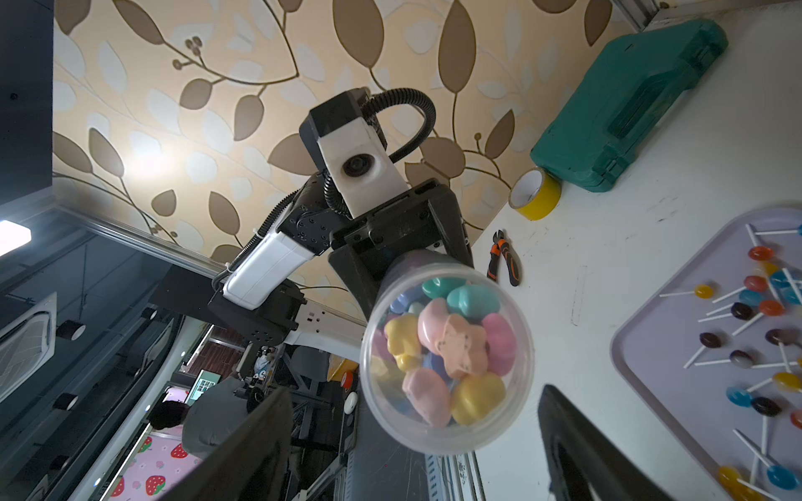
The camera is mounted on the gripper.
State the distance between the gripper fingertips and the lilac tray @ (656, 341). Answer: around 0.364 meters
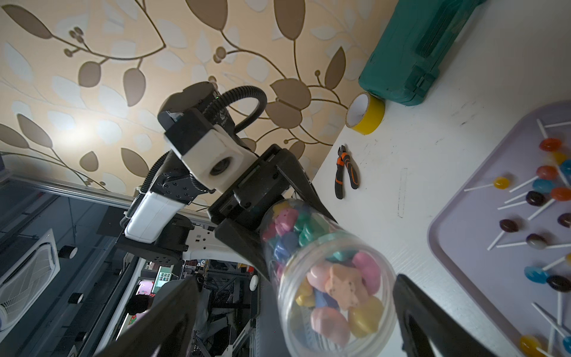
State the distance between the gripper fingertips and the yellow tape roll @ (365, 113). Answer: around 0.447 meters
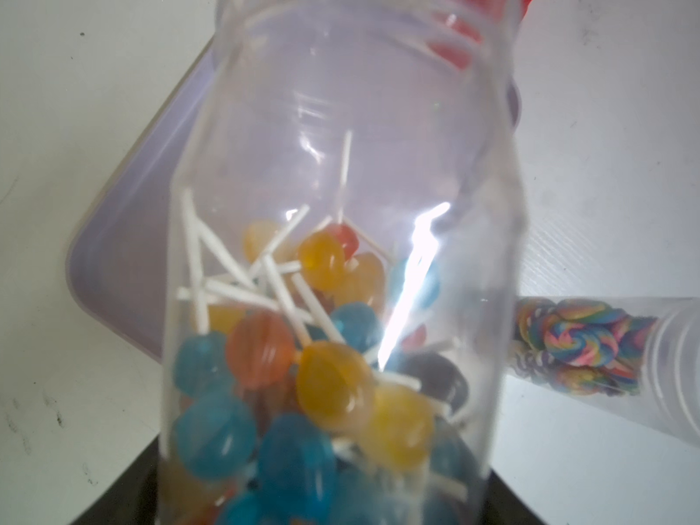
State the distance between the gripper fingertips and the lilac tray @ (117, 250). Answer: around 0.185 meters
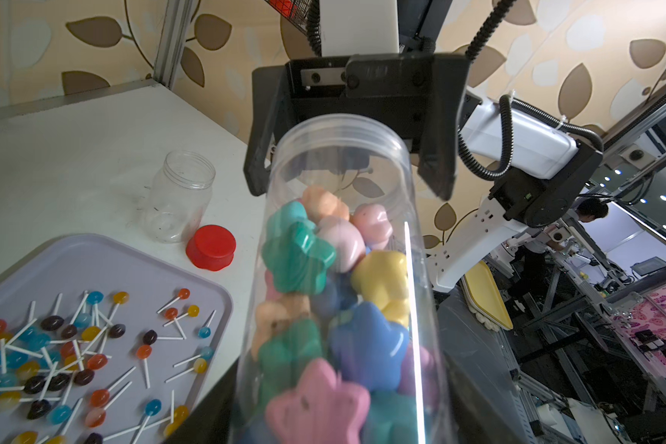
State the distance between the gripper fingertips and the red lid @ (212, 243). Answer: around 0.387 meters
